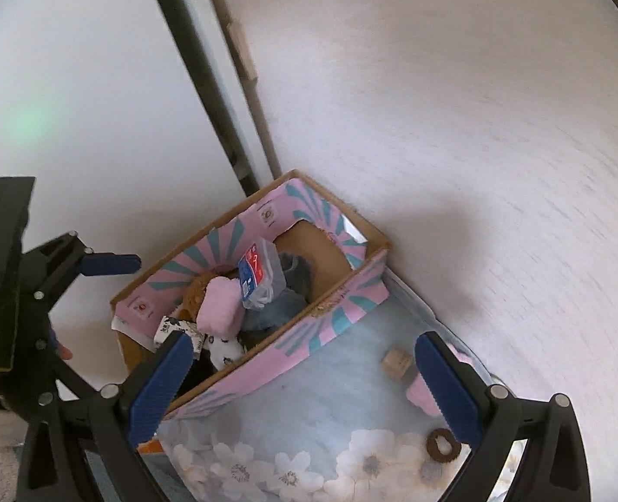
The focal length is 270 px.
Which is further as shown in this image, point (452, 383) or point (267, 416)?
point (267, 416)

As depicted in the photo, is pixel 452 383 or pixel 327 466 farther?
pixel 327 466

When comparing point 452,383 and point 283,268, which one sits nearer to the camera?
point 452,383

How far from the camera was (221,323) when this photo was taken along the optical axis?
11.23 inches

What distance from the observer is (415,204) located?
21.1 cm

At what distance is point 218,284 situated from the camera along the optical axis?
308mm

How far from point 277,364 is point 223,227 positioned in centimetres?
18.0

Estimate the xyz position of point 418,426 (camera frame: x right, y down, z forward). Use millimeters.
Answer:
(127, 200, 239)

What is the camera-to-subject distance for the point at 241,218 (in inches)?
13.23

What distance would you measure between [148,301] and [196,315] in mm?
67

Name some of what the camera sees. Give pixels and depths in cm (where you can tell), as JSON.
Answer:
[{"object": "floss case", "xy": [258, 274], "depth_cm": 27.8}, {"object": "brown hair tie", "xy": [443, 444]}, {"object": "cardboard box", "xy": [336, 296], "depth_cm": 25.8}, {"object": "small cardboard roll", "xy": [396, 363], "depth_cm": 27.9}, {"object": "dark post", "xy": [198, 79]}]

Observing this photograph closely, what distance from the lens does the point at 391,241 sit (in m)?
0.274

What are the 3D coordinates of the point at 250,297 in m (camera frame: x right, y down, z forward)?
(-0.062, 0.050, 0.277)

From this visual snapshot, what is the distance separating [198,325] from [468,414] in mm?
296

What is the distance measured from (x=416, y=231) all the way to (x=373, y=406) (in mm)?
199

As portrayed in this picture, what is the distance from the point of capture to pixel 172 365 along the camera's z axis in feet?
0.259

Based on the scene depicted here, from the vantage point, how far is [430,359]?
0.087 meters

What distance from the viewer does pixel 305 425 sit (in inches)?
10.32
